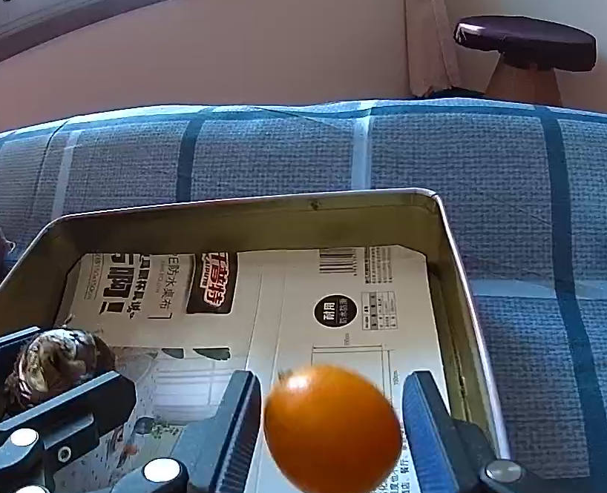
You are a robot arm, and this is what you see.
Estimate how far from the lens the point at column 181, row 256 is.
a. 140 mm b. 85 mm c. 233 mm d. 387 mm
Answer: c
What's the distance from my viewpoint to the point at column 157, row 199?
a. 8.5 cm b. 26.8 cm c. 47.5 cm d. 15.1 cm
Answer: b
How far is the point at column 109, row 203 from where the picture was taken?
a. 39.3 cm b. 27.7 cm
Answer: b
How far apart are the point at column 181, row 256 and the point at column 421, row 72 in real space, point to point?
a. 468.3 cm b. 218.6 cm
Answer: b
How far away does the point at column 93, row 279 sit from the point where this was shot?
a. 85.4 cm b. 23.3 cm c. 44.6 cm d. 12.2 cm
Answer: b
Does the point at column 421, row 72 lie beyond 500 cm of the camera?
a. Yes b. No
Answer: b
